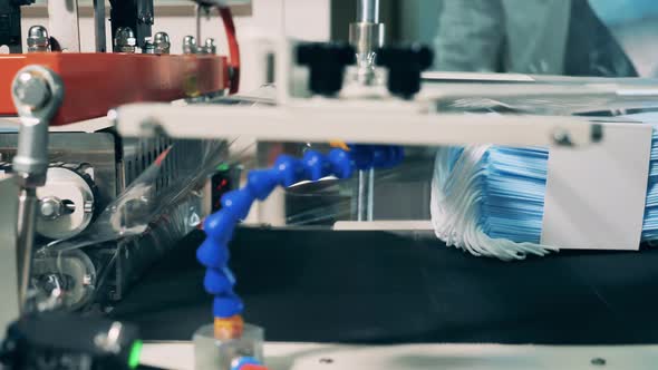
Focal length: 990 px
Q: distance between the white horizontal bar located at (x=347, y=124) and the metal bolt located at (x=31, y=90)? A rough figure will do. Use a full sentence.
The segment joining the white horizontal bar located at (x=347, y=124) and the metal bolt located at (x=31, y=90) has a length of 212mm.

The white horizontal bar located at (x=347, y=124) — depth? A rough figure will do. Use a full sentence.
Looking through the camera, the white horizontal bar located at (x=347, y=124) is about 549mm away.

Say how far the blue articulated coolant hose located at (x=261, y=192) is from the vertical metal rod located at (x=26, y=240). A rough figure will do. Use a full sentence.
From the blue articulated coolant hose located at (x=261, y=192) to the vertical metal rod located at (x=26, y=240) it is 156mm.

